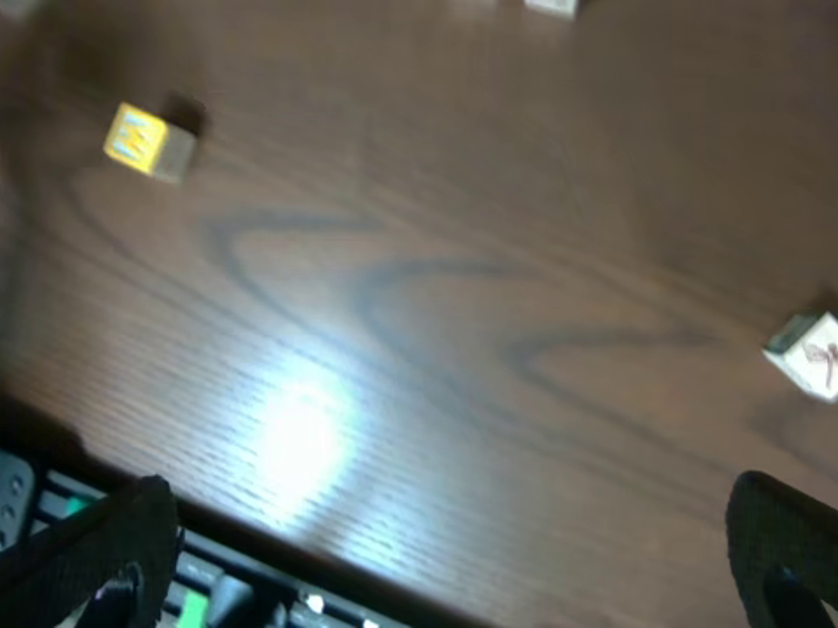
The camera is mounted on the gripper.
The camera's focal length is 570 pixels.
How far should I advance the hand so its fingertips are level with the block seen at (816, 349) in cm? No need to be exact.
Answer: Estimated 17 centimetres.
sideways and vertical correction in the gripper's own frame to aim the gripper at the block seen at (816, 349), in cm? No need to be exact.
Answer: The gripper should go 18 centimetres right and 6 centimetres down.
